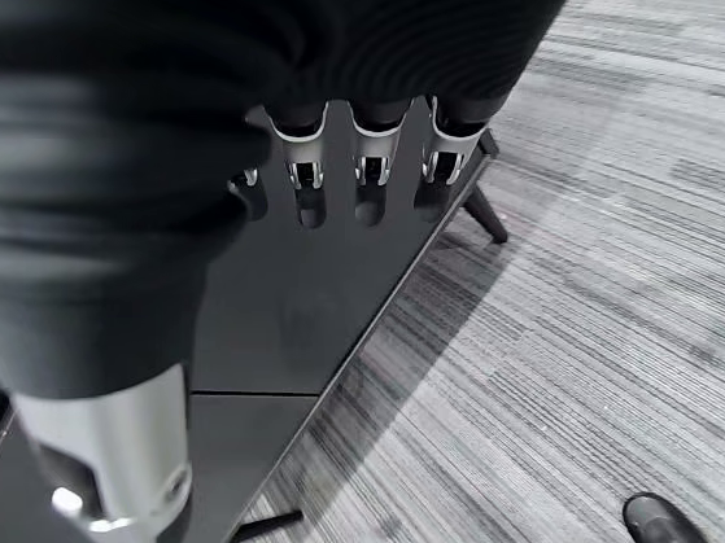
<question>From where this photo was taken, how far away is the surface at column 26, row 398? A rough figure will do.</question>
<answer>Approximately 6cm</answer>
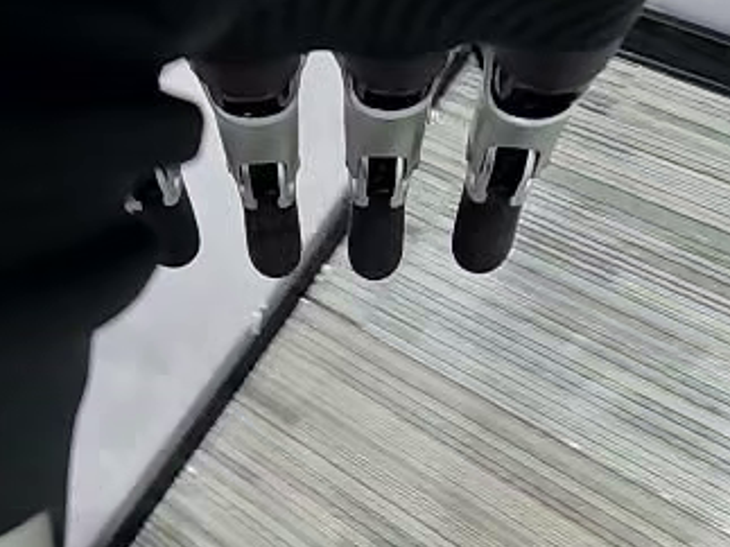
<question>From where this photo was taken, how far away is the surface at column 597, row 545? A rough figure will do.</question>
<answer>Approximately 59cm</answer>
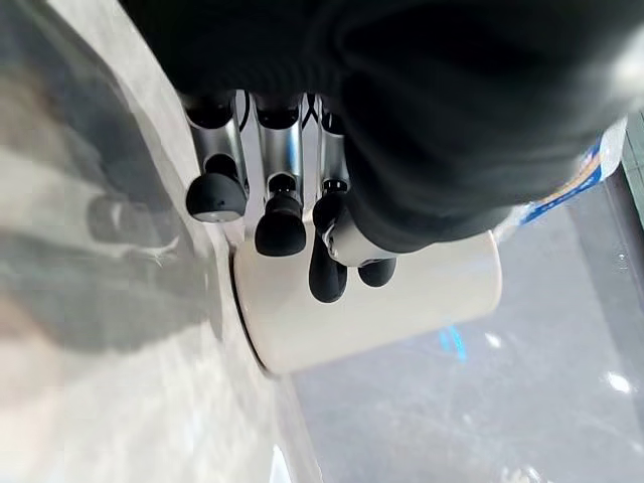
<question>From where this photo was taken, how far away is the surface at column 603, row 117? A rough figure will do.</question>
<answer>Approximately 4cm</answer>
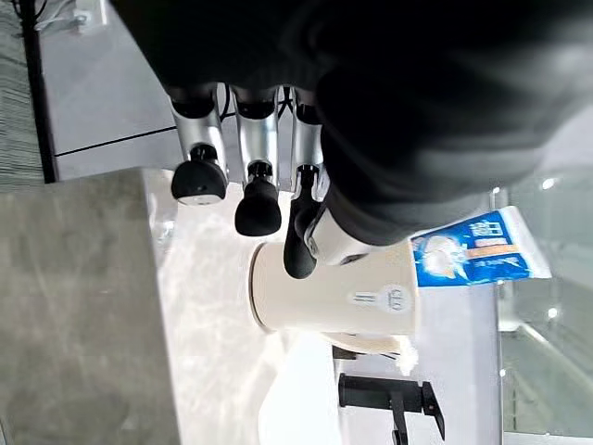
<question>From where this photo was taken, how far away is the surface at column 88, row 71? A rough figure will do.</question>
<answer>Approximately 71cm</answer>
